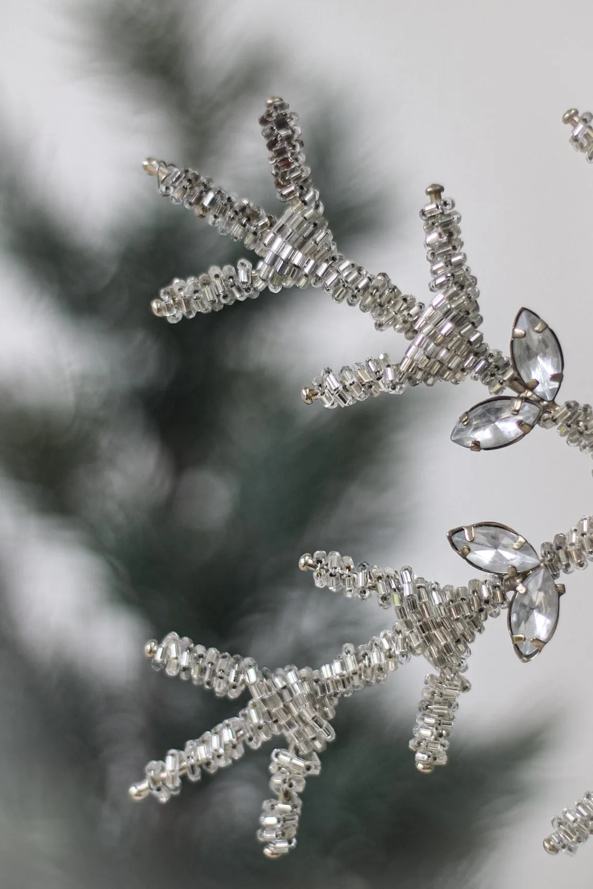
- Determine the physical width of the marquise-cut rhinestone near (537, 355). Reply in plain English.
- Maybe 0.7 cm.
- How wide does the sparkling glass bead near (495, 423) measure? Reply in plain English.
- It's about 0.7 cm across.
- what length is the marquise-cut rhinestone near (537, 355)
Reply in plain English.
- Probably 1.5 cm.
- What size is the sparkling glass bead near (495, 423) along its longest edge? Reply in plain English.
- 1.5 cm or so.
